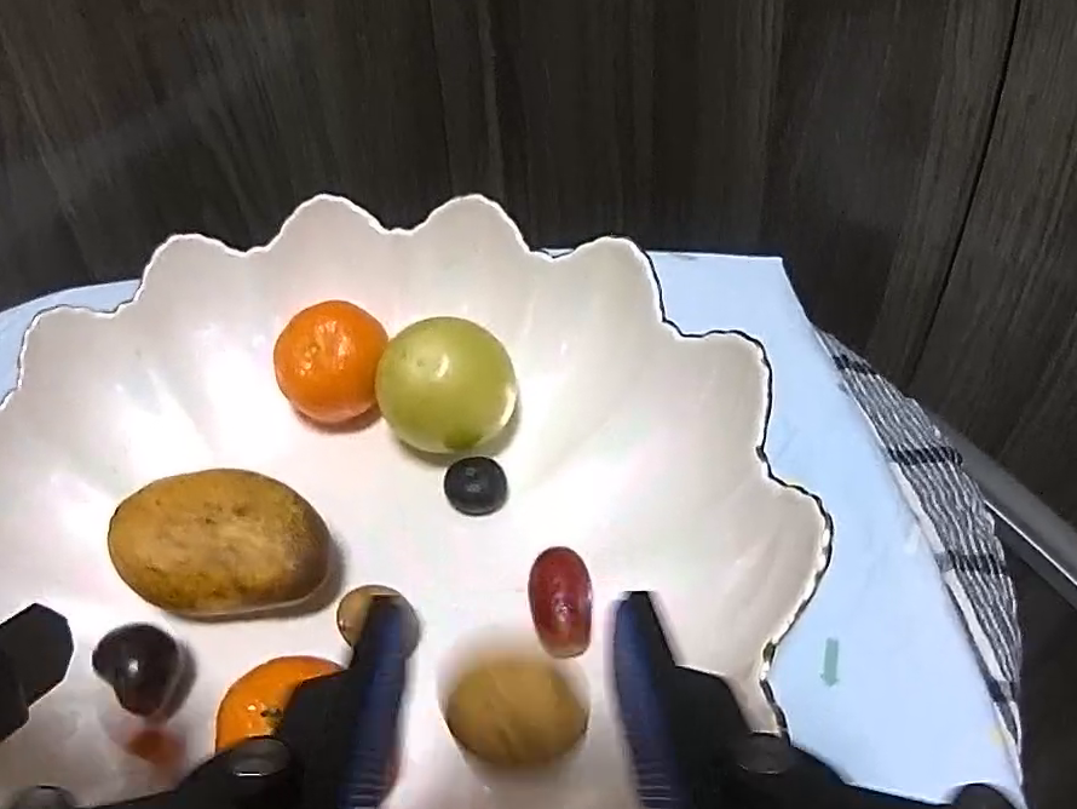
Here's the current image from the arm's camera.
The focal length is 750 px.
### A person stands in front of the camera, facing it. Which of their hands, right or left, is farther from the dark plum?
left

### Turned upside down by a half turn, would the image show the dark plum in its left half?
no

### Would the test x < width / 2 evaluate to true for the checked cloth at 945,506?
no

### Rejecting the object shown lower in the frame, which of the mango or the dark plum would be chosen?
the mango

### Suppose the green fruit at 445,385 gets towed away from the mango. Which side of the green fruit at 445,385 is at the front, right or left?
right

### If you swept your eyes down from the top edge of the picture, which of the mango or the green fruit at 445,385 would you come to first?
the green fruit

